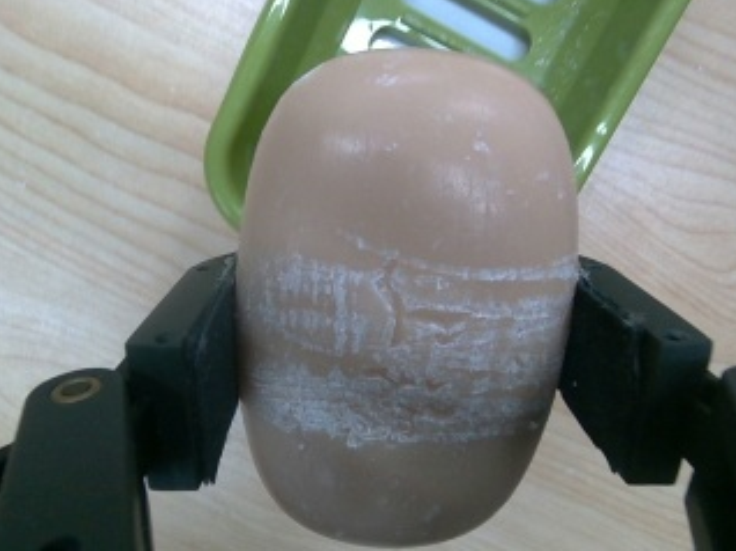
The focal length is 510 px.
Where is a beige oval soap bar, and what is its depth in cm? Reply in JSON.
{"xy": [410, 269], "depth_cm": 7.0}
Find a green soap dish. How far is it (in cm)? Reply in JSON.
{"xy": [582, 42], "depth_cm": 13.6}
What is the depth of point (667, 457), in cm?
7.3
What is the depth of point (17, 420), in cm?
18.2
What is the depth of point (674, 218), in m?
0.17
